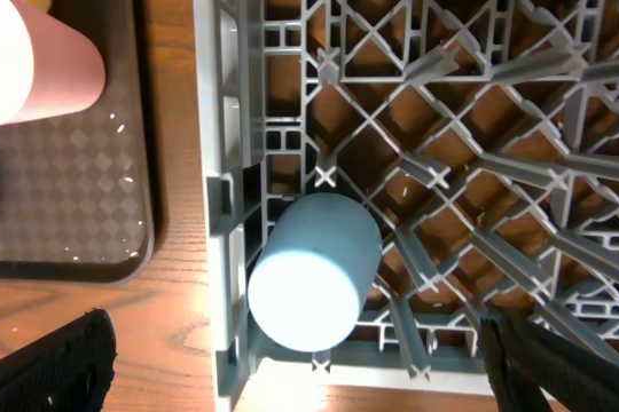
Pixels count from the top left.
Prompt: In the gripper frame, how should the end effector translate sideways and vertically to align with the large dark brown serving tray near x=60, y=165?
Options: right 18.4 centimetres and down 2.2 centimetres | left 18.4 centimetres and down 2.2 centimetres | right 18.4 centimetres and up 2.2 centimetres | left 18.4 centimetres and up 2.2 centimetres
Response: left 18.4 centimetres and down 2.2 centimetres

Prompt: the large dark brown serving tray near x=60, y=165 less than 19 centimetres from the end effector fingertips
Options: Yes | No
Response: No

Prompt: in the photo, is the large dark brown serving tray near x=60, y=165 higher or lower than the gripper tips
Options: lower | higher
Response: higher

